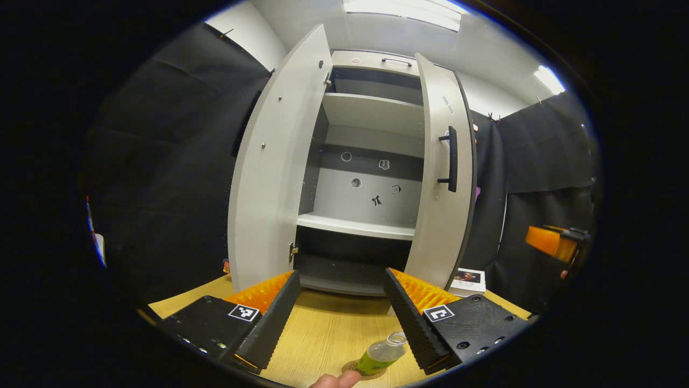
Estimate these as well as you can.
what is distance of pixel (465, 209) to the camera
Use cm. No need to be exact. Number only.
37
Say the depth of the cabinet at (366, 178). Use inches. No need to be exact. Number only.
27
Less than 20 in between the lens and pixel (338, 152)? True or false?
false
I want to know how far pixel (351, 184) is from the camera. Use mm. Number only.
683
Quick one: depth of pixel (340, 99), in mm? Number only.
481
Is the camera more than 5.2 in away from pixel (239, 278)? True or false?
true
